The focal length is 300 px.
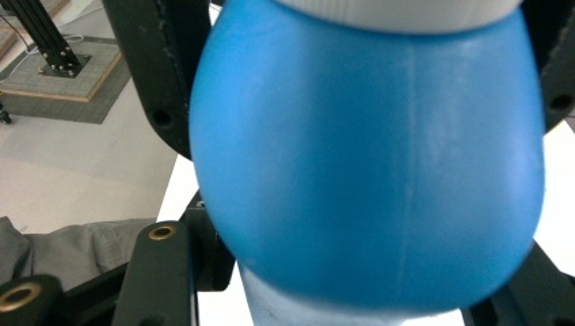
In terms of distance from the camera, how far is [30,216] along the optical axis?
1012 mm

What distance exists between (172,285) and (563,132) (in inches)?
23.54

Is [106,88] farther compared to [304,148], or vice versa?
[106,88]

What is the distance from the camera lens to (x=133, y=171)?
1125 millimetres

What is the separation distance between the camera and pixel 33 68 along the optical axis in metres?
1.367

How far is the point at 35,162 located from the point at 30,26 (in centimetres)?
55.8

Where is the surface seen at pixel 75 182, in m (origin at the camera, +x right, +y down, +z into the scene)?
(-0.787, 0.074, 1.087)

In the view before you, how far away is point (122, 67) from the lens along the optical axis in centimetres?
147.1

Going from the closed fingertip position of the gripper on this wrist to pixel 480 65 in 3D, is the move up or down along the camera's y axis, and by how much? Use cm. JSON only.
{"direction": "up", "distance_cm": 2.2}

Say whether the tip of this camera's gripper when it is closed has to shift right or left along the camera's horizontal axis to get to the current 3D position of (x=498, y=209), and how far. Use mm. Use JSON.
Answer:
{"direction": "right", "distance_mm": 26}

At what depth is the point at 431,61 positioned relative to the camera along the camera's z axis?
4.6 cm

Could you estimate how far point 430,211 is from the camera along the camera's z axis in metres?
0.049

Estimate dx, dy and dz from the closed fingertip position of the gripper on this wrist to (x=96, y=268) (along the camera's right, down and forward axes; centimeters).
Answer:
(-25.8, 13.2, 27.1)

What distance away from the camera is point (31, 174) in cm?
109.8

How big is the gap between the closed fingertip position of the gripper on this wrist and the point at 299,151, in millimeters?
64

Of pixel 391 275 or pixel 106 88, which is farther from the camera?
pixel 106 88

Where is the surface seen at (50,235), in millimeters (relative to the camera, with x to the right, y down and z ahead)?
(-329, 102, 407)

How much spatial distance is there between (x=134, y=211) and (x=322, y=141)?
114.2cm

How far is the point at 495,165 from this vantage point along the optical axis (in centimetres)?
4.8

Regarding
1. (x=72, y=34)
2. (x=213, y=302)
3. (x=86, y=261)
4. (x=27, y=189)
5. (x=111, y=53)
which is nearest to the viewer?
(x=213, y=302)

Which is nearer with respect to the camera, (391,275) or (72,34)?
(391,275)

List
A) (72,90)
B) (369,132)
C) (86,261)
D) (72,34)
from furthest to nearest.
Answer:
1. (72,34)
2. (72,90)
3. (86,261)
4. (369,132)

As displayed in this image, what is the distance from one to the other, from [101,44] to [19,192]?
32.96 inches

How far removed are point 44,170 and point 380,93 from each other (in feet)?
4.650

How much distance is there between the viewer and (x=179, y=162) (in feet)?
1.215

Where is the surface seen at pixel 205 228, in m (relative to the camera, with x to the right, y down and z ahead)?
(-0.023, 0.018, 0.082)

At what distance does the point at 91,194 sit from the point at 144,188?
0.604ft
